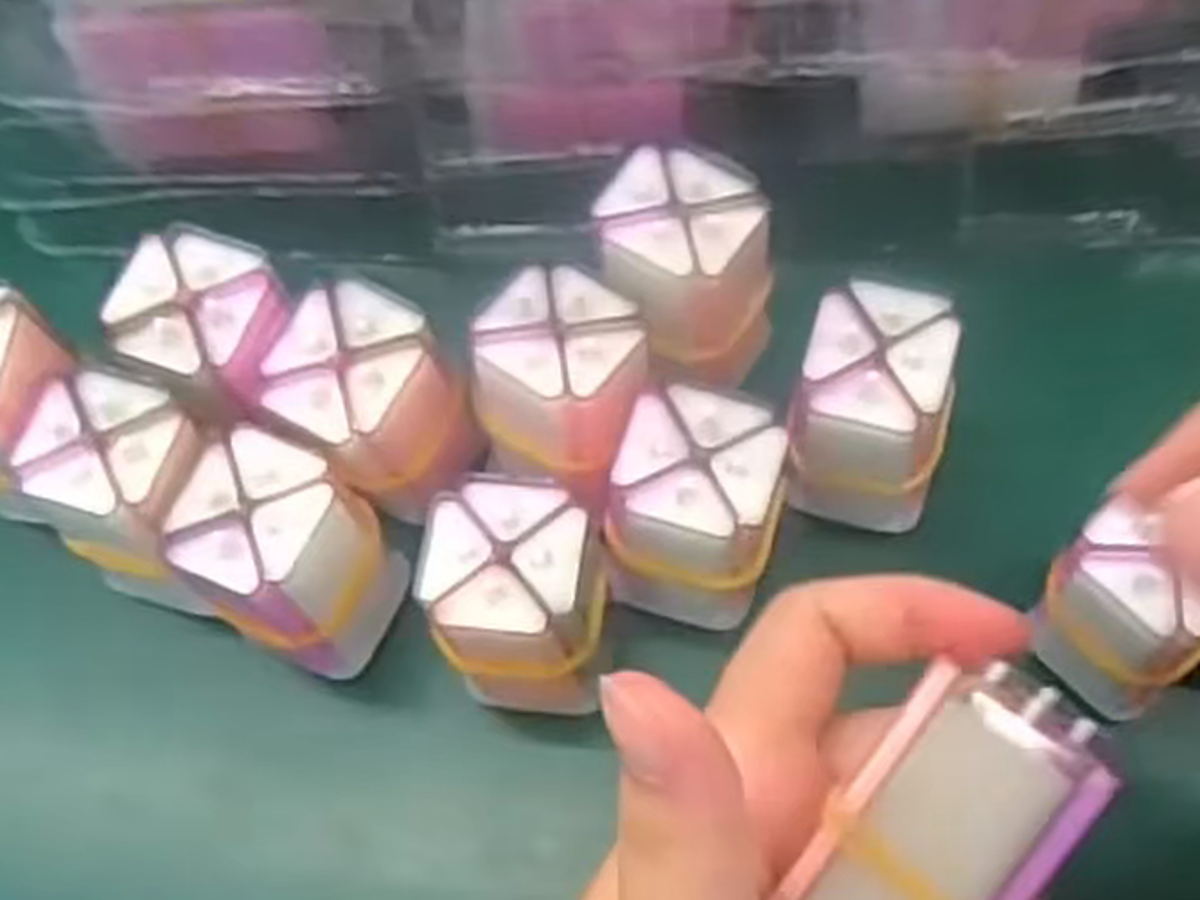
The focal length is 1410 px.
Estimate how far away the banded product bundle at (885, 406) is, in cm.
32.2
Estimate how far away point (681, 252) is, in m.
0.31
